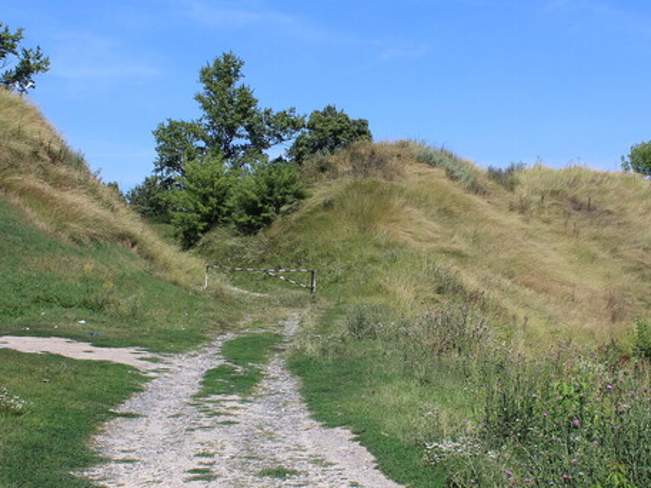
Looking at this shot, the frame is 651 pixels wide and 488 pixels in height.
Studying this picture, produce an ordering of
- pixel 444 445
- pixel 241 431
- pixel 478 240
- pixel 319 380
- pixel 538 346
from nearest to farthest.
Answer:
pixel 444 445, pixel 241 431, pixel 319 380, pixel 538 346, pixel 478 240

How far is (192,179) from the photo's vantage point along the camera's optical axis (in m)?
47.8

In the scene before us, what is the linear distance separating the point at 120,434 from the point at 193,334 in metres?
11.5

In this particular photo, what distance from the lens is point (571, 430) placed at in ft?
22.4

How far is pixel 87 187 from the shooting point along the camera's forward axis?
3449 cm

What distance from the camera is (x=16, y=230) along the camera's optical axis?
25.7 metres

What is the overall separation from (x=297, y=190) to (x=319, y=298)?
1408cm

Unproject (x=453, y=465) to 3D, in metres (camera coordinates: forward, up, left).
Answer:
(7.47, -2.14, -1.24)

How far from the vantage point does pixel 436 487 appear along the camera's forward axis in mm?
7291

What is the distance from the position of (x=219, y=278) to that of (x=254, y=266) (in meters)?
6.52

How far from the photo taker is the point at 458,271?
3151 cm

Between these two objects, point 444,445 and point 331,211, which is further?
point 331,211

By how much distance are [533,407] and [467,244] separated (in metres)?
29.7

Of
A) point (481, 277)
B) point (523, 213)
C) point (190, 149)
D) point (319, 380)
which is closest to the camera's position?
point (319, 380)

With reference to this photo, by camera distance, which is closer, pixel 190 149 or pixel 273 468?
pixel 273 468

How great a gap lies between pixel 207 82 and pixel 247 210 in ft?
77.0

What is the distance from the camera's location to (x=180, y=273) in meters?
31.8

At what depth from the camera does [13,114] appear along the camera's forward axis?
35860 mm

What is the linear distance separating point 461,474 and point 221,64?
61.3 metres

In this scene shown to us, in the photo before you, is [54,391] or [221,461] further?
[54,391]

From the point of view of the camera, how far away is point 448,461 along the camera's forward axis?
300 inches

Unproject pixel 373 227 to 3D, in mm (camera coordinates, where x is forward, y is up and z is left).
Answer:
(38681, 823, -2411)

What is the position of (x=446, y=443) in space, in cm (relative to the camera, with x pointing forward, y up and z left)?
(815, -209, -127)
